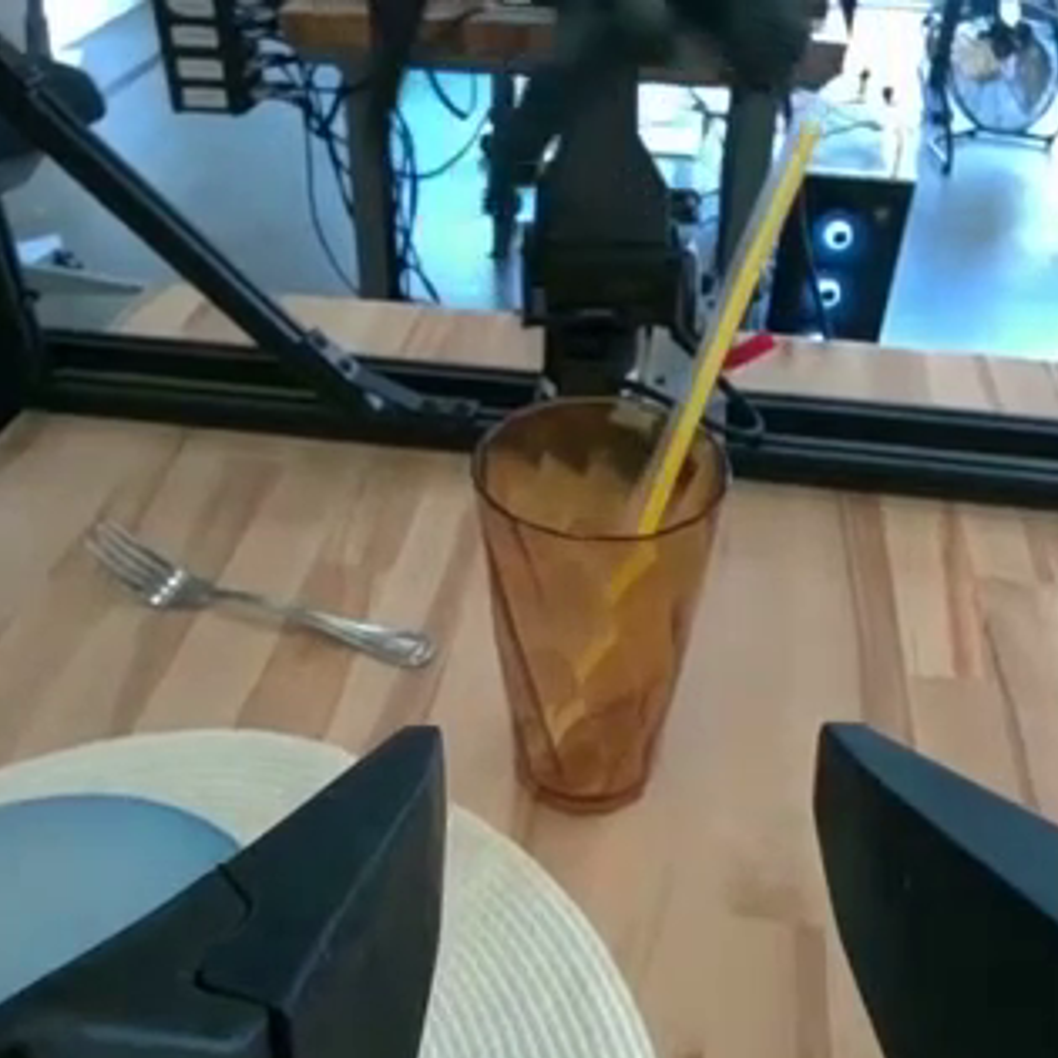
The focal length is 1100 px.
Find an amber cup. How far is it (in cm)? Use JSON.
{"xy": [592, 582], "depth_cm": 36.8}
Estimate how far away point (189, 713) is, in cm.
50.0
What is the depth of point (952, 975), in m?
0.08
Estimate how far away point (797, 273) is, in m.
2.13
